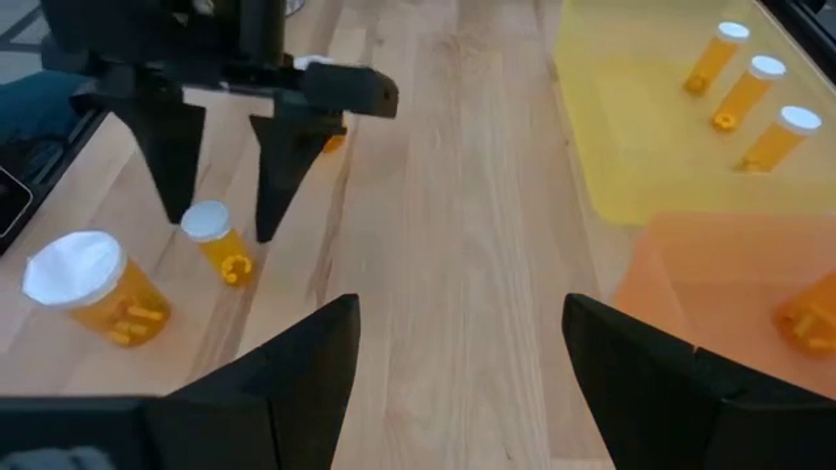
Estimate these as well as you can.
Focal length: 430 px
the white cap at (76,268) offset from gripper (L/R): 18.8cm left
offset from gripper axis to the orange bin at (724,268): 19.6cm right, then 6.4cm down
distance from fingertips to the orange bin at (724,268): 26.3cm
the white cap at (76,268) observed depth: 21.7cm
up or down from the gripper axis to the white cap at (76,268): down
